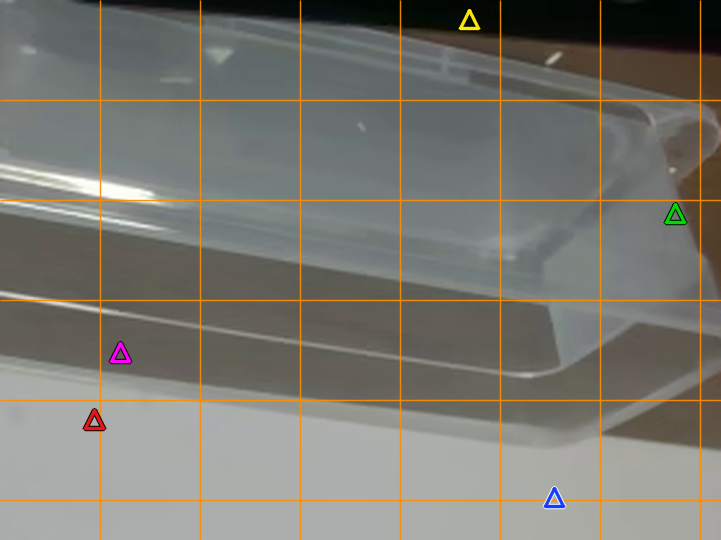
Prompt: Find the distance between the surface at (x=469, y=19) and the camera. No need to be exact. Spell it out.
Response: Eleven inches

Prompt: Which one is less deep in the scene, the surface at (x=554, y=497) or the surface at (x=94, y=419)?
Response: The surface at (x=94, y=419)

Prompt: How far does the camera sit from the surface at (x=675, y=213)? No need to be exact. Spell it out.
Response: Fourteen inches

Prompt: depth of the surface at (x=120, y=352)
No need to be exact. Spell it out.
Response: Fourteen inches

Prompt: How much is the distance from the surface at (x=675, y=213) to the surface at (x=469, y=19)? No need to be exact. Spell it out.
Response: Five inches

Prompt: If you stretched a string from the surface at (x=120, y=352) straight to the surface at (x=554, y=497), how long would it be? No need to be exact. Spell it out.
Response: Sixteen inches

